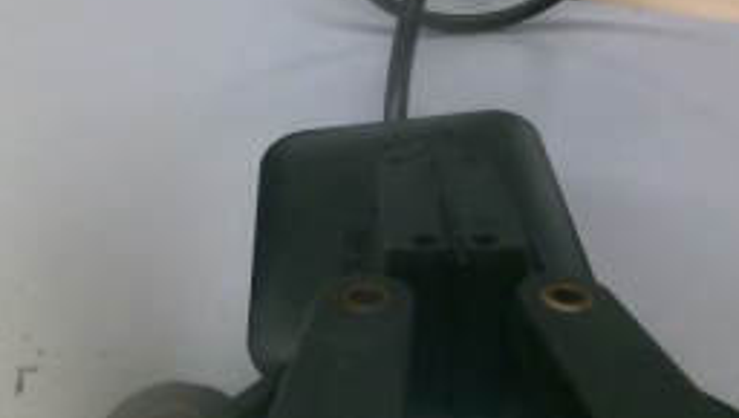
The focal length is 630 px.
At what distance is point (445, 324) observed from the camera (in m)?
0.084

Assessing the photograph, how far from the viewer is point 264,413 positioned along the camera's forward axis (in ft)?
0.212

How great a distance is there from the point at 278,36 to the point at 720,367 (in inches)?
7.83

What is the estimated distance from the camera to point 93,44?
0.893ft

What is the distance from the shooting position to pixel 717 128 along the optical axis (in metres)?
0.206

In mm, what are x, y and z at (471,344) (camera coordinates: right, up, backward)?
(14, -18, -85)

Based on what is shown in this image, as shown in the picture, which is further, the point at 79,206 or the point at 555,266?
the point at 79,206

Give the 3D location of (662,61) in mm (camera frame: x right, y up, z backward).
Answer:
(110, 55, -231)

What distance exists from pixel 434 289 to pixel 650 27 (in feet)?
0.691

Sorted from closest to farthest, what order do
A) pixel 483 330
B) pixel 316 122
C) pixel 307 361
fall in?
1. pixel 307 361
2. pixel 483 330
3. pixel 316 122

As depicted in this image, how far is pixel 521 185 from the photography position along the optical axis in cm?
10.3

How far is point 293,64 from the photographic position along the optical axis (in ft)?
0.815

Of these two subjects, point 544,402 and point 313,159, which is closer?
point 544,402

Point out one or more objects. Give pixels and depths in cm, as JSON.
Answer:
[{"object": "adapter", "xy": [318, 206], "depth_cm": 10.0}]

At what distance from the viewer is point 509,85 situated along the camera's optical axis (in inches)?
9.03

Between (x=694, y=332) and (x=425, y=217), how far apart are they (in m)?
0.108

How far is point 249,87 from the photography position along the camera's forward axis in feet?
0.793

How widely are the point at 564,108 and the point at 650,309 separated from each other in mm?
82
